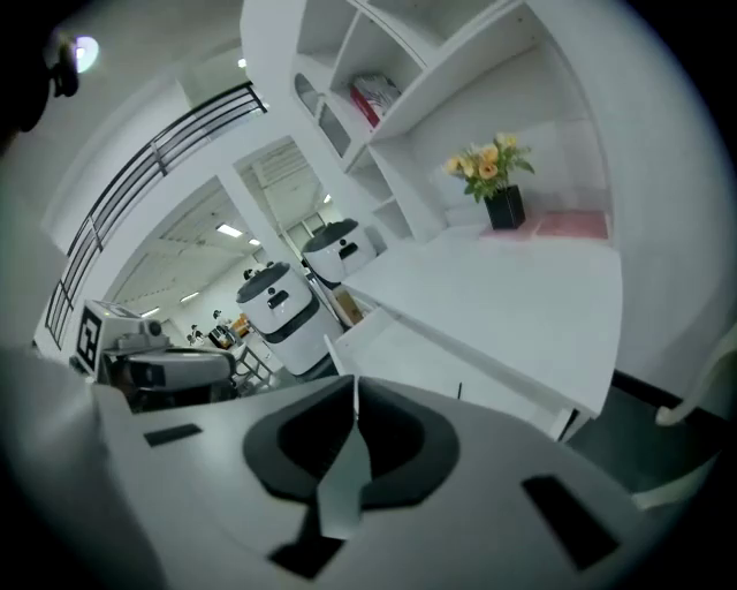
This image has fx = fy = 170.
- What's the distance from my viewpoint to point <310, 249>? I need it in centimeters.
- 137.4 centimeters
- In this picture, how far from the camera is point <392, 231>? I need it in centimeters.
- 102.3 centimeters
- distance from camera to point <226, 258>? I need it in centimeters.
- 373.2 centimeters
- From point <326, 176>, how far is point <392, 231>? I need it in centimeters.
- 117.0 centimeters
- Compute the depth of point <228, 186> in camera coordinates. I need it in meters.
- 1.499 meters
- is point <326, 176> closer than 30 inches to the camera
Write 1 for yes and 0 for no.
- 0
